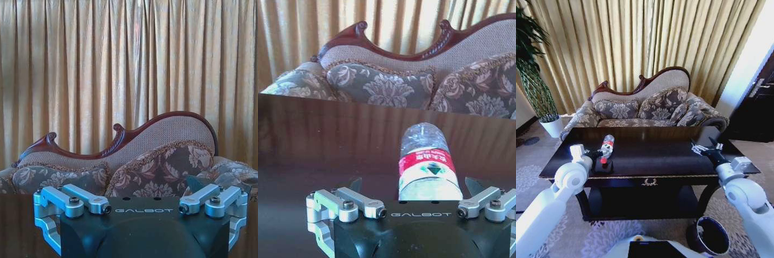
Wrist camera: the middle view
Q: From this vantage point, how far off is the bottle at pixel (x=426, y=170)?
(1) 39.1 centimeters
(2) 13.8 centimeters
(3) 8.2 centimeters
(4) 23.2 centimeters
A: (4)
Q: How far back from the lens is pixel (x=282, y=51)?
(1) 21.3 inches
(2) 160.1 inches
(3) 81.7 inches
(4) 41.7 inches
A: (3)
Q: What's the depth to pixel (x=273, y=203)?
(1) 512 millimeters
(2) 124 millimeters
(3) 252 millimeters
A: (3)
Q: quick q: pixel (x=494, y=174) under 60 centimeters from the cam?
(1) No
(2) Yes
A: (2)
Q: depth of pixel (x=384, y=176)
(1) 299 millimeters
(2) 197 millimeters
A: (1)
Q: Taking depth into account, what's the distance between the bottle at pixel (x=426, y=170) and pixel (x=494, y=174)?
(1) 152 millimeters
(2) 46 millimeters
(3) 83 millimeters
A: (1)
